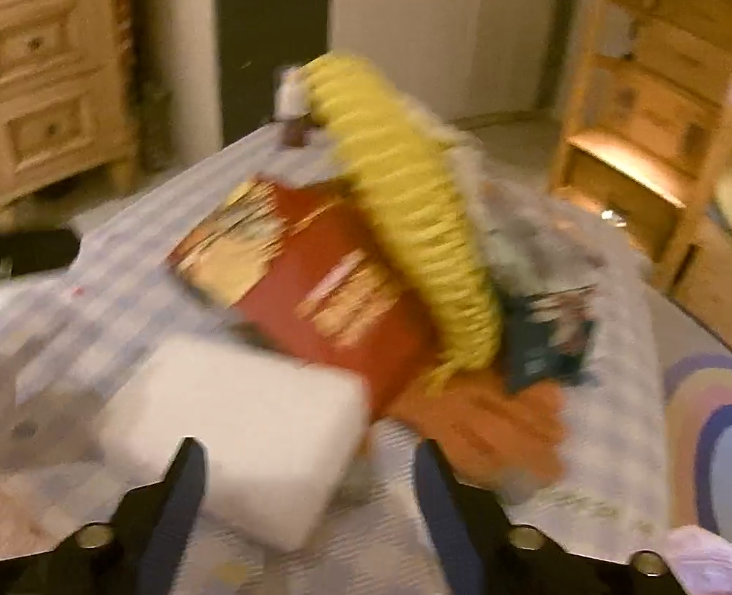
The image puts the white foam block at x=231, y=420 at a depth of 6.2 inches.
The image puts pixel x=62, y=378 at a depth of 8.0 inches.
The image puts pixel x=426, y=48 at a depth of 58.3 inches.
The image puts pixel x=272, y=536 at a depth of 5.6 inches.
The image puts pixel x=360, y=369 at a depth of 7.7 inches.
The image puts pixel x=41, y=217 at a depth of 42.4 inches.
